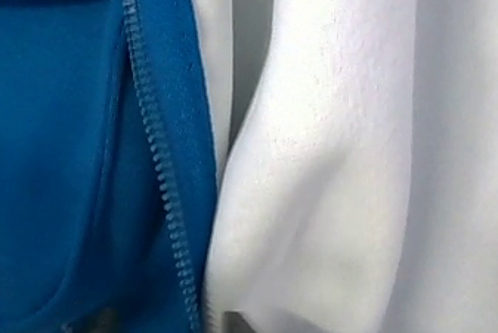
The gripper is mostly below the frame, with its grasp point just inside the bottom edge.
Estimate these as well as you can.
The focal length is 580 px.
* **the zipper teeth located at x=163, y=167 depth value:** 14 cm
